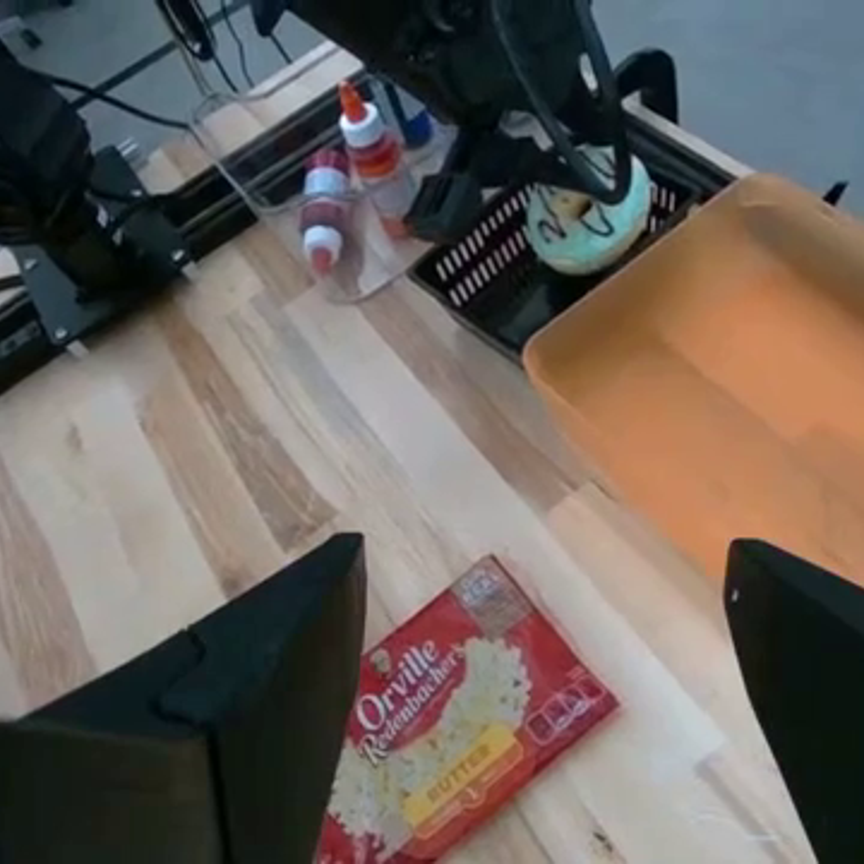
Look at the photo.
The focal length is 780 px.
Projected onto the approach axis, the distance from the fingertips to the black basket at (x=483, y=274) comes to 43.7 cm.
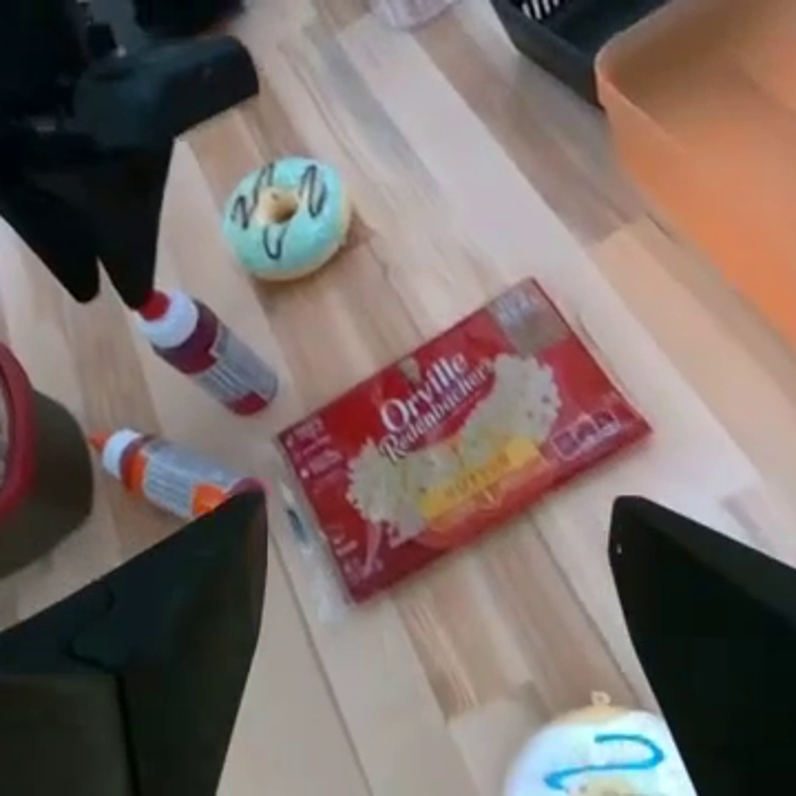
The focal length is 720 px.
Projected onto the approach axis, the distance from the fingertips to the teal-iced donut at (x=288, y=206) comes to 36.0 cm.
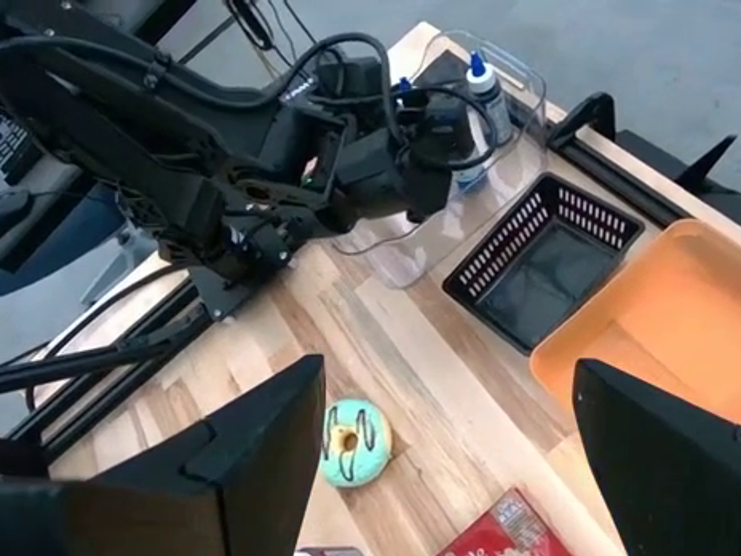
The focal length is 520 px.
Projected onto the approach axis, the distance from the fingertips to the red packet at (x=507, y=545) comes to 22.4 cm.
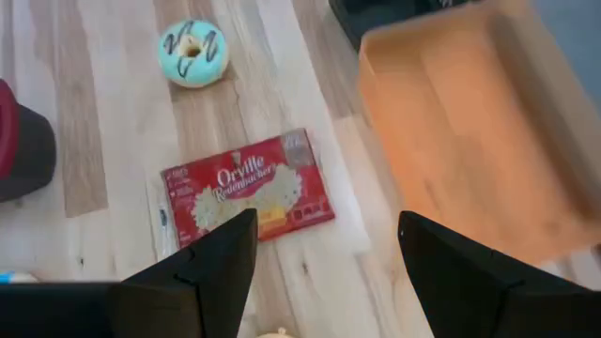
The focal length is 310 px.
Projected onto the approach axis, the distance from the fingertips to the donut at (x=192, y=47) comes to 28.3 cm.
